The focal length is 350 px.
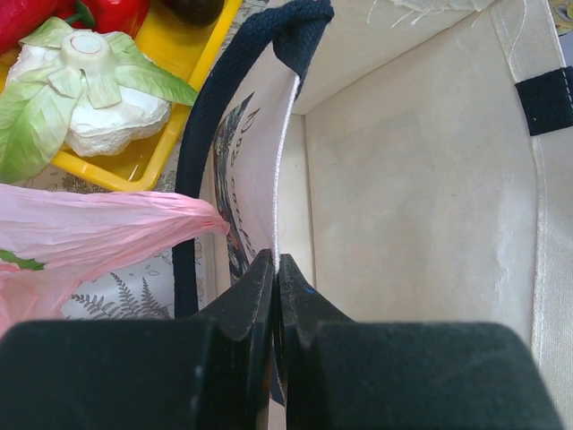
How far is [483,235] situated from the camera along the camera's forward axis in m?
0.248

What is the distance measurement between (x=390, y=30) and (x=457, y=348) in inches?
10.32

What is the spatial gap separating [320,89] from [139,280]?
247mm

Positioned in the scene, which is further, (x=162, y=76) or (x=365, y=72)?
(x=365, y=72)

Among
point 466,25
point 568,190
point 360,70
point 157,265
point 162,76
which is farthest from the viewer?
point 157,265

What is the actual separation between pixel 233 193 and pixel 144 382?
0.133 metres

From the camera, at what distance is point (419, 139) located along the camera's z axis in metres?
0.287

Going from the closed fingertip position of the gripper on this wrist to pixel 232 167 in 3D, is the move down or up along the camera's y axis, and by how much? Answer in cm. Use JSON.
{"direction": "up", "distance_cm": 4.1}

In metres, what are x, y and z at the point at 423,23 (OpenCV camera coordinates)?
(0.099, -0.133, 0.238)

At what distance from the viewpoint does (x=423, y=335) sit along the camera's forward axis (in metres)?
0.033

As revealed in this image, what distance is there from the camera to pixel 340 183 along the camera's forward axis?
1.168 ft

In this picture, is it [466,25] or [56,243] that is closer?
[56,243]

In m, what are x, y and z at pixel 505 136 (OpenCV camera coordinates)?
(0.151, -0.055, 0.233)

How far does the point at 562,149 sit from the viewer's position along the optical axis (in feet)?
0.673

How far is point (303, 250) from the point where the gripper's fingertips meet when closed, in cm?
23.4

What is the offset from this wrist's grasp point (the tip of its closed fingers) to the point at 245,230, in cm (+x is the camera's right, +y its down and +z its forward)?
(-1.3, -1.3, 0.4)

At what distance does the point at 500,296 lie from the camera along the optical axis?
0.764ft

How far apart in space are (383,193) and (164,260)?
0.710 ft

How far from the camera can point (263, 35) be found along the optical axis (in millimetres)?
128

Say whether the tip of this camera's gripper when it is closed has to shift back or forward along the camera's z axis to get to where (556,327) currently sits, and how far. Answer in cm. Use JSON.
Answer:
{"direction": "forward", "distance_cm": 5.2}

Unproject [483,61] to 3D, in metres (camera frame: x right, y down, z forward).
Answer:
(0.137, -0.106, 0.234)

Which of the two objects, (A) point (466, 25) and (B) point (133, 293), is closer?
(A) point (466, 25)

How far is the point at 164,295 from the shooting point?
1.096 feet

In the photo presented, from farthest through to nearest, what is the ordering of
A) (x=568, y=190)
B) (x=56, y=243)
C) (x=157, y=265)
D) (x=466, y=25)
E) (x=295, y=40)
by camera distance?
(x=157, y=265)
(x=466, y=25)
(x=568, y=190)
(x=56, y=243)
(x=295, y=40)

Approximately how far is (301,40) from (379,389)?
0.122 metres

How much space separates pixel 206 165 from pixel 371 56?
176 mm

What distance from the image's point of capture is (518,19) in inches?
8.23
